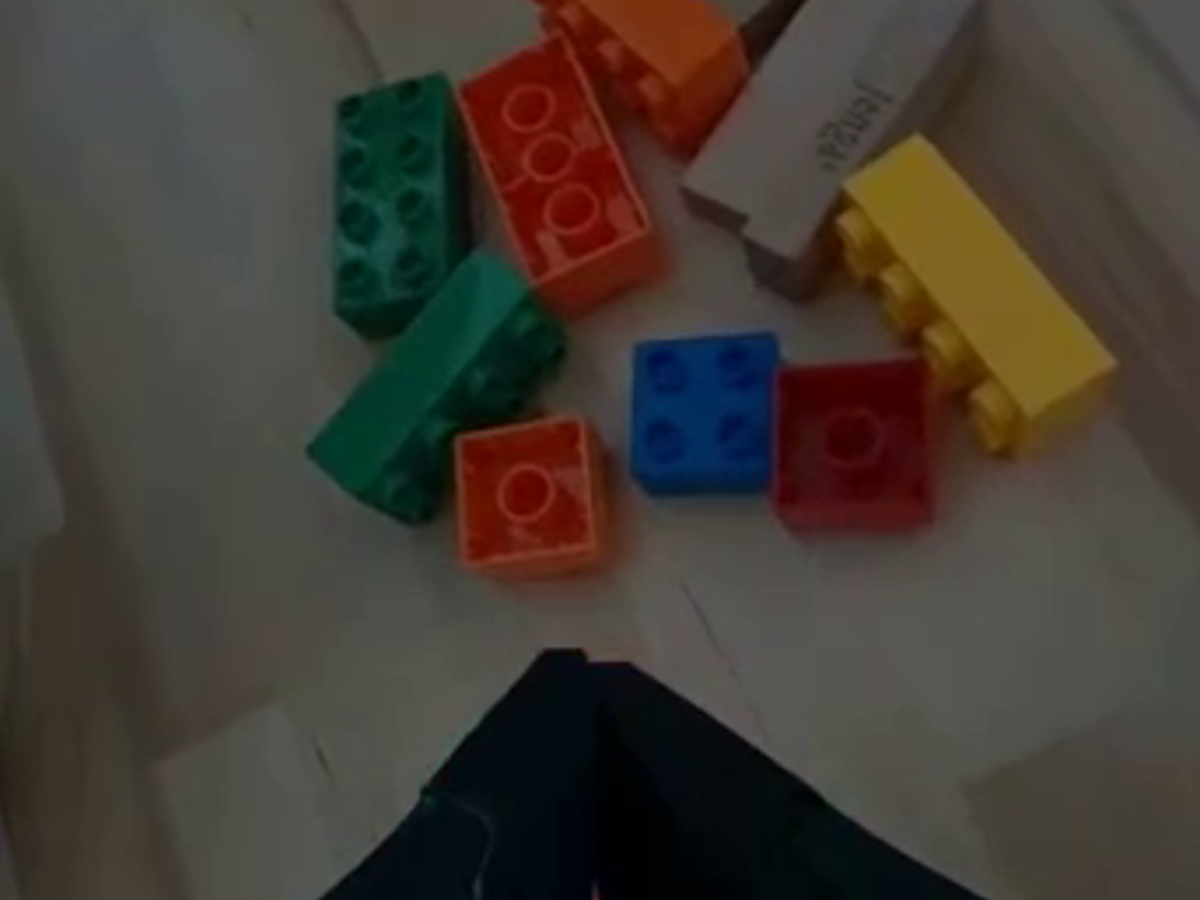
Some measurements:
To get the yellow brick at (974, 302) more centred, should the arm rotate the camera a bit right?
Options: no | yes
yes
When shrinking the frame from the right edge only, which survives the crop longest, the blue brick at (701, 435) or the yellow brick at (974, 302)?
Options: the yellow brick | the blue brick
the blue brick
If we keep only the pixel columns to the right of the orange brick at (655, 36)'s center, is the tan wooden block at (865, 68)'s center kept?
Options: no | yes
yes
